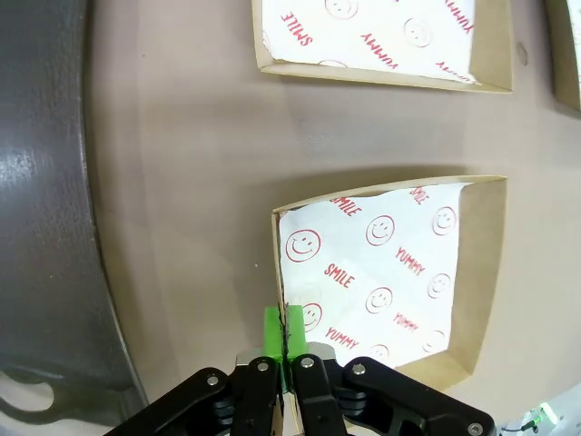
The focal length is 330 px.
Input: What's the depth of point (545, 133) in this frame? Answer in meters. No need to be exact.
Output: 0.17
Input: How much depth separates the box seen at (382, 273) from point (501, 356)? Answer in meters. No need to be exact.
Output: 0.04
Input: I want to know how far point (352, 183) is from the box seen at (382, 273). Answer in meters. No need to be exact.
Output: 0.06
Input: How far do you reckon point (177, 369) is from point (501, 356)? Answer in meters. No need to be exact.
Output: 0.26
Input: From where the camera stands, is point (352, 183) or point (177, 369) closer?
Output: point (352, 183)
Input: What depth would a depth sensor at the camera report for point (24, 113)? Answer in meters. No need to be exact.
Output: 0.14
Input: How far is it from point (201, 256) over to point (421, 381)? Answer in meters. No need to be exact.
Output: 0.17
